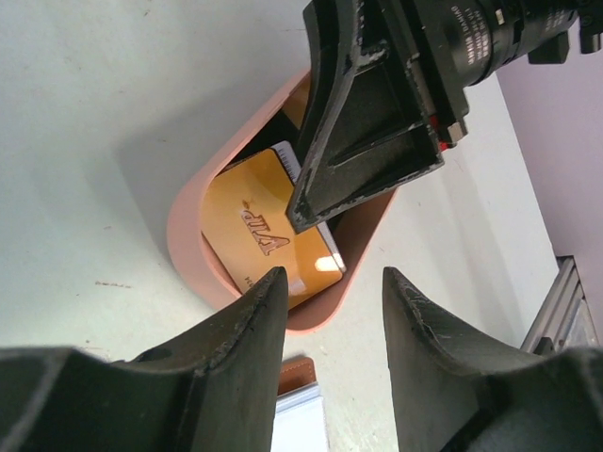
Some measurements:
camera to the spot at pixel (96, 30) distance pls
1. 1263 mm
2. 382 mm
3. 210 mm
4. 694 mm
3.
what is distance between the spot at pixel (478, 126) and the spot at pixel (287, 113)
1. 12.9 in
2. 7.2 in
1.
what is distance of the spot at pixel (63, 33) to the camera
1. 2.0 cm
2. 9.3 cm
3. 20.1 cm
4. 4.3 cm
3.
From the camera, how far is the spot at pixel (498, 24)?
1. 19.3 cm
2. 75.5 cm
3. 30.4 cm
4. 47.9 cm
1.
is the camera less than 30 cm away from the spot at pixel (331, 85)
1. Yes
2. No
1.
